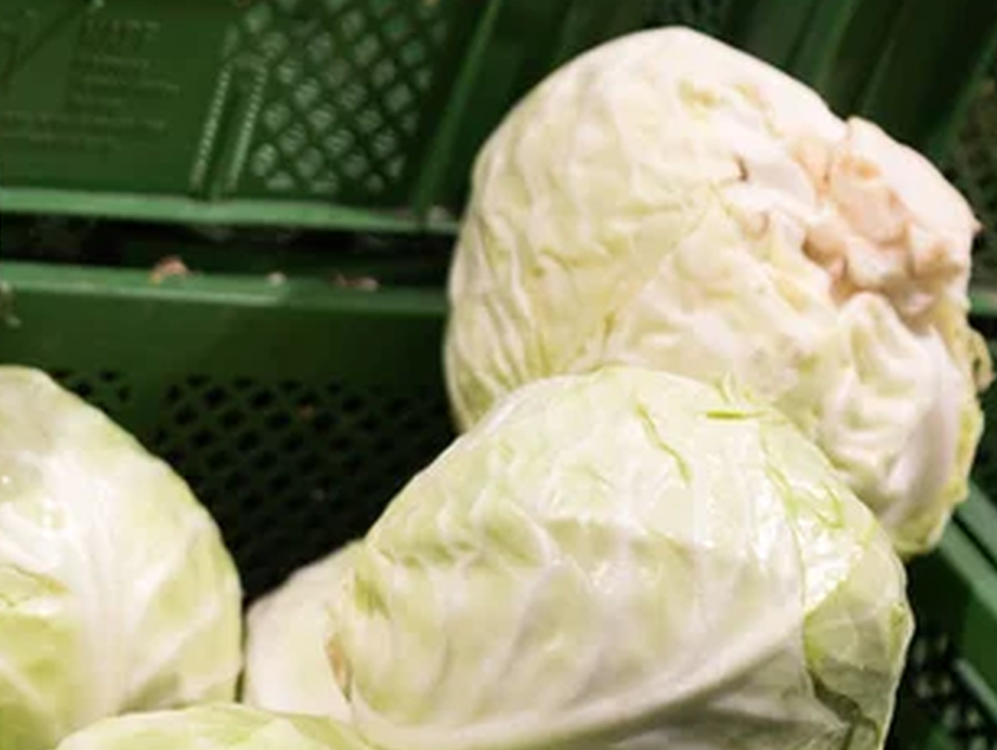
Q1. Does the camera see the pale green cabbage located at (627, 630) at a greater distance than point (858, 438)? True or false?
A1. false

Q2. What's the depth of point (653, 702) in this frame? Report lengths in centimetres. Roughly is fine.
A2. approximately 88 cm

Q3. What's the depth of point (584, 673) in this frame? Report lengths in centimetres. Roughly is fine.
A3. approximately 89 cm

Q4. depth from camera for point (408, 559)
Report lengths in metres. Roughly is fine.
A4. approximately 0.95 m

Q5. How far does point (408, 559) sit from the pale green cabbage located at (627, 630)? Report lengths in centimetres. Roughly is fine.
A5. approximately 9 cm

